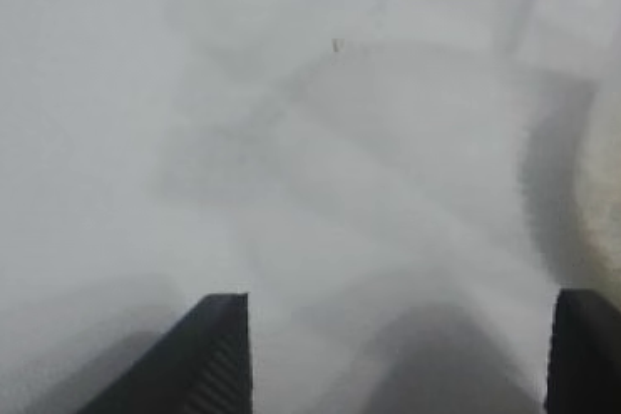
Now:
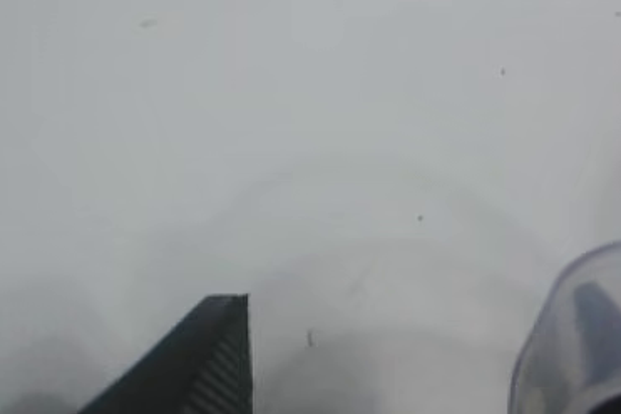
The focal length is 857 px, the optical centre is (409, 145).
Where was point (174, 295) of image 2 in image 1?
[211, 19]
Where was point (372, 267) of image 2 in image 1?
[394, 0]
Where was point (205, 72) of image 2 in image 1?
out of view
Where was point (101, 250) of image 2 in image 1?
out of view
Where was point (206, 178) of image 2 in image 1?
out of view
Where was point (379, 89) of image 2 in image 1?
out of view
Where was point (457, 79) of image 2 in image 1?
out of view
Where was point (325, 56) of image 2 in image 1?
out of view
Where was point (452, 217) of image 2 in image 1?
out of view
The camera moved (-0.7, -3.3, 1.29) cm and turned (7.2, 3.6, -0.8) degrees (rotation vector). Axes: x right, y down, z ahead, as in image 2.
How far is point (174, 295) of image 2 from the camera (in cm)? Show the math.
In image 1: (211, 19)
Lens distortion: small
Without the rotation = (211, 19) rotated by (-7.2, -3.6, 0.8) degrees = (157, 123)
Disparity in y = 123 - 295 = -172 px
Pixels from centre = 123 - 145 = -22 px
Depth = (focal length * move down - pixels from centre * move ahead) / disparity = (857 * (-3.3) - (-22) * 1.29) / (-172) = (-2828.1 - (-28.38)) / (-172) = -2799.72 / (-172) = 16.3 cm
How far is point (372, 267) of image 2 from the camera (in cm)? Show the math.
In image 1: (394, 0)
Lens distortion: small
Without the rotation = (394, 0) rotated by (-7.2, -3.6, 0.8) degrees = (342, 108)
Disparity in y = 108 - 267 = -159 px
Pixels from centre = 108 - 145 = -37 px
Depth = (focal length * move down - pixels from centre * move ahead) / disparity = (857 * (-3.3) - (-37) * 1.29) / (-159) = (-2828.1 - (-47.73)) / (-159) = -2780.37 / (-159) = 17.5 cm
